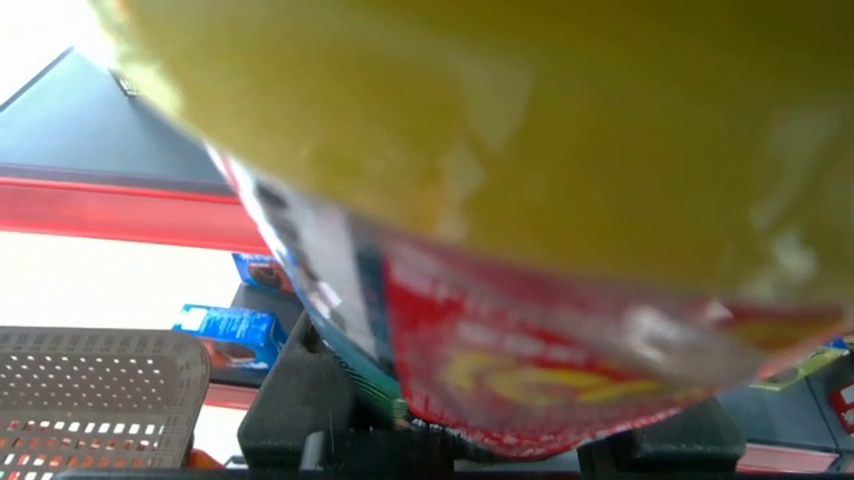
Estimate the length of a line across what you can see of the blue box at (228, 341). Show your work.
True size ≈ 7.3 cm
Endpoints: (226, 365), (231, 308)
Size in the image = √((231 − 226)² + (365 − 308)²) = 57 px
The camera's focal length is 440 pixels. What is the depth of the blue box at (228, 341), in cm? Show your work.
Depth = focal length × true size ÷ size in the image = 440 × 7.3 ÷ 57 = 56.4 cm
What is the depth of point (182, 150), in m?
0.295
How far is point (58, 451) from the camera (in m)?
0.289
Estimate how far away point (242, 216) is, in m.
0.272
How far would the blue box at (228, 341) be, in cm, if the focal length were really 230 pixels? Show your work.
Depth = focal length × true size ÷ size in the image = 230 × 7.3 ÷ 57 = 29.5 cm
